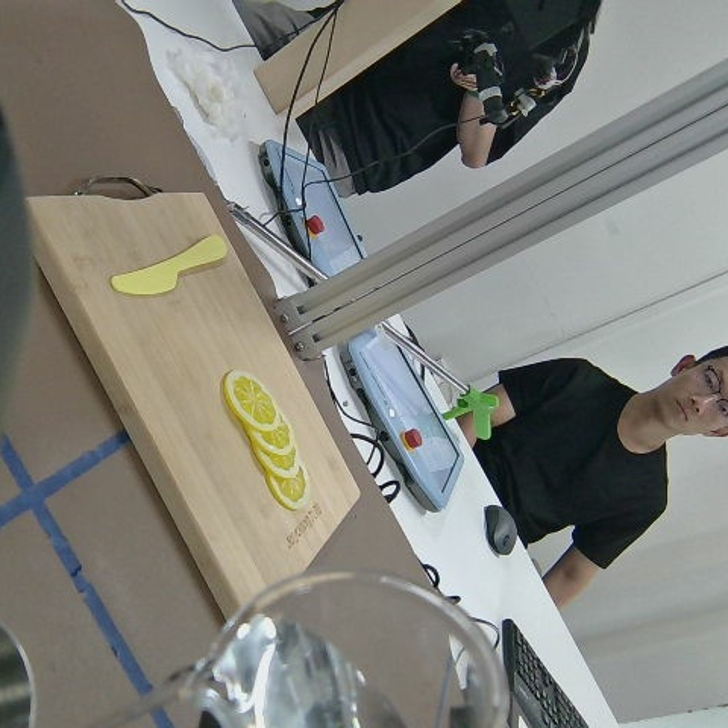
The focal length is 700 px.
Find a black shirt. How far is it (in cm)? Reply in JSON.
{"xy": [558, 466], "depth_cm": 172.0}
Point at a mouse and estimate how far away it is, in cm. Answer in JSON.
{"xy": [501, 527], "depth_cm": 129.4}
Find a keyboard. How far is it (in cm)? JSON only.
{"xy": [545, 706], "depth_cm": 111.3}
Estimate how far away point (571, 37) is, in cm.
112.0
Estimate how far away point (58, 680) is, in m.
0.36
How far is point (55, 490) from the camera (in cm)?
40.4
